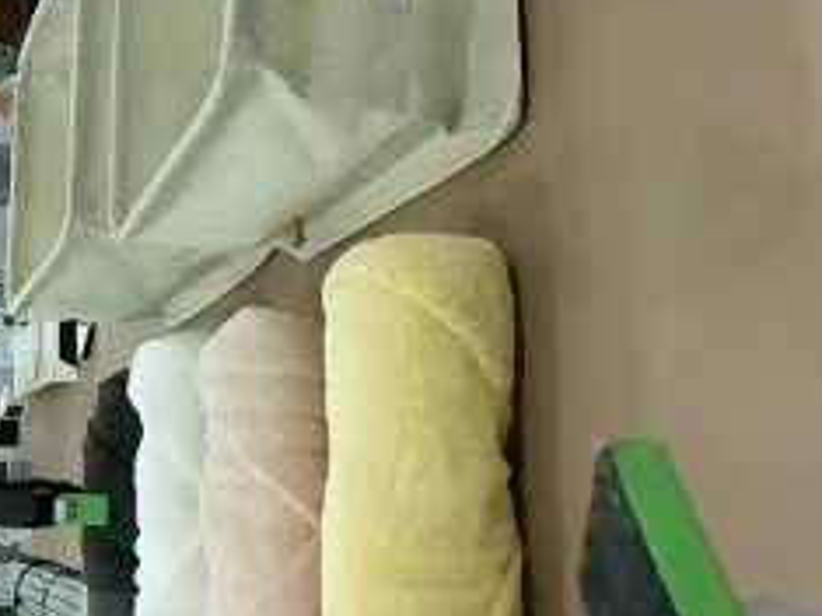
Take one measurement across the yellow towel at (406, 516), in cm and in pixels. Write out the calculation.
Real size ≈ 7.6 cm
Endpoints: (323, 516), (512, 516)
Apparent size = 512 − 323 = 189 px
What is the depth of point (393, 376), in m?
0.489
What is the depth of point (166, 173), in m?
0.597
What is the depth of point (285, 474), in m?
0.636
